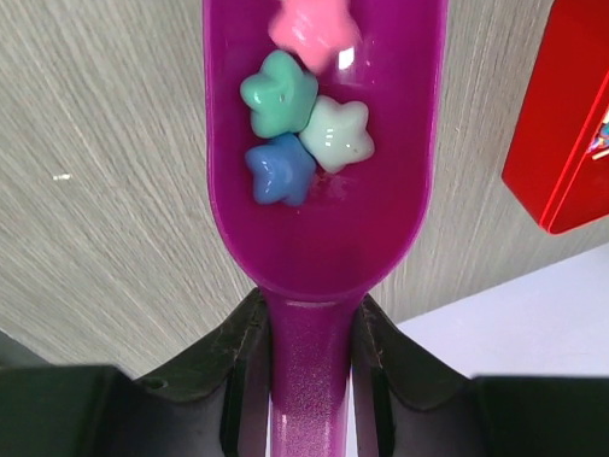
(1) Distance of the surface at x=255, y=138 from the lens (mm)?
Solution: 124 millimetres
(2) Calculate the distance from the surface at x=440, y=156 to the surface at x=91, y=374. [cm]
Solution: 32.4 centimetres
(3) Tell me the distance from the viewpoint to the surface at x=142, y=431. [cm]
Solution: 4.3 centimetres
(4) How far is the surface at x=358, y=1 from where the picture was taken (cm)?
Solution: 11.7 centimetres
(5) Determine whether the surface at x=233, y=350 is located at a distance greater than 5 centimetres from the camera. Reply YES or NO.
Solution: YES
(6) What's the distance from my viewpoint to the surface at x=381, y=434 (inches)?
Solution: 2.5 inches
